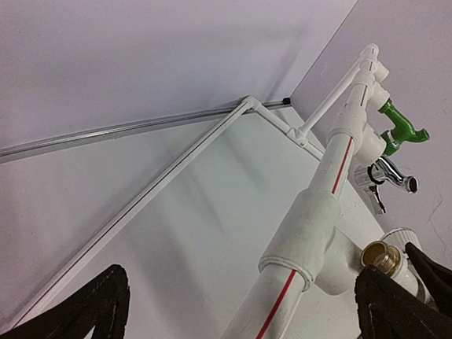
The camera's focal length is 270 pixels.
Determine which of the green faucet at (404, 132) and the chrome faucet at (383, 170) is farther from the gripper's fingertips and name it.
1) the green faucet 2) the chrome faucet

1)

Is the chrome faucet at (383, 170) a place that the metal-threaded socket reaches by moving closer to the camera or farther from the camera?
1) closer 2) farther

2)

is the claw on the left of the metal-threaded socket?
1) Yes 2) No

1)

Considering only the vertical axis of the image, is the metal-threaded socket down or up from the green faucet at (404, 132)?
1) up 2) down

2)

